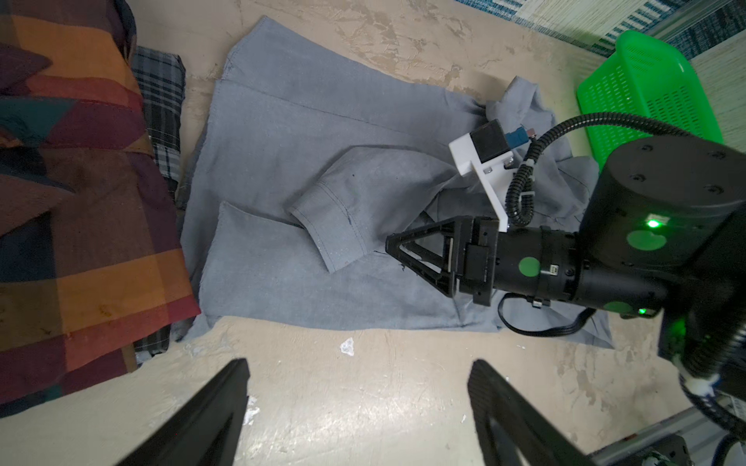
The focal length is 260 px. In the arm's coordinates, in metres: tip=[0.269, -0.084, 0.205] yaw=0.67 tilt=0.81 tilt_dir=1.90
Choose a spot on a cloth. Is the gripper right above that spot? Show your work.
Cloth: at (325, 154)
Going straight down, the gripper lands at: (293, 331)
Offset right in the image ≈ 0.023 m
Offset up in the image ≈ 0.191 m
Image right, in the arm's axes = (cos(yaw), sin(yaw)) = (cos(0.67), sin(0.67)) = (0.784, 0.621)
Image up, in the arm's axes = (-sin(yaw), cos(yaw)) = (-0.621, 0.784)
Move = offset right * image right + offset up * image up = 0.023 * (0.784, 0.621) + 0.191 * (-0.621, 0.784) = (-0.101, 0.164) m
Goal = tip + move = (0.269, -0.084) + (-0.101, 0.164) = (0.168, 0.080) m
Distance to move = sqrt((-0.101)^2 + 0.164^2) = 0.193 m
Lined up (within 0.02 m)? 0.193 >= 0.02, so no
